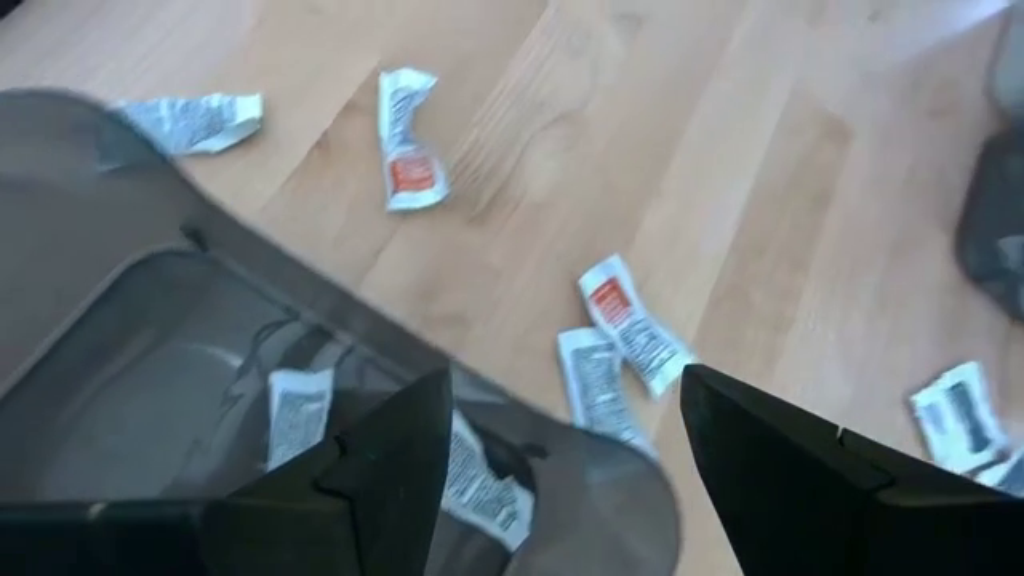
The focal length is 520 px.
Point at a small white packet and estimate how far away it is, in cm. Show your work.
Pixel: (413, 170)
Endpoints: (403, 70), (419, 208)
Size in pixels = √((419 − 403)² + (208 − 70)²) = 139 px
Physical size ≈ 6.0 cm
Distance from the camera = focal length × physical size / size in pixels = 520 × 6.0 / 139 = 22.4 cm
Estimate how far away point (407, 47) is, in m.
0.232
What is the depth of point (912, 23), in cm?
34.5
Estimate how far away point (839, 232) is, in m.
0.283
